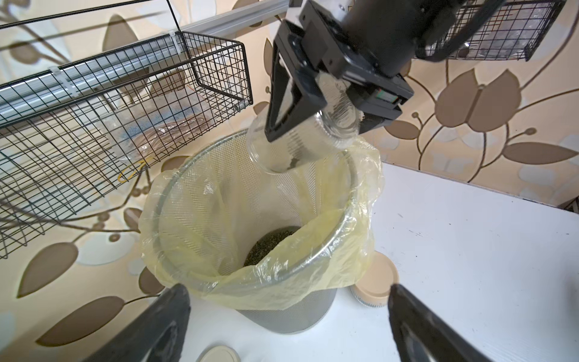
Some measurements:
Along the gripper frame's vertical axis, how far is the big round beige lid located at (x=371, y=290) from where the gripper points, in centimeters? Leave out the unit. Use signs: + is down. 21.4
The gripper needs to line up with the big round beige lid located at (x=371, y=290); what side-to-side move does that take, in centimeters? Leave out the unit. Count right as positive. 13.6
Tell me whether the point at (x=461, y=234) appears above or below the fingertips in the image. above
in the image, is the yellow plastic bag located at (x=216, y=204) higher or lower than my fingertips higher
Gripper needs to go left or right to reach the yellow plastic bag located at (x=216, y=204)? left
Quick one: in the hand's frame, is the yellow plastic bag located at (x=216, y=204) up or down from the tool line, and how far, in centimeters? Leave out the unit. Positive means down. 10.9
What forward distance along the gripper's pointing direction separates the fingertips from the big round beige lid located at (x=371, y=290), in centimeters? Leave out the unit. 15.8
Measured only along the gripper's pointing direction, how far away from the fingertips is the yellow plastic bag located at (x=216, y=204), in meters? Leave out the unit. 0.241
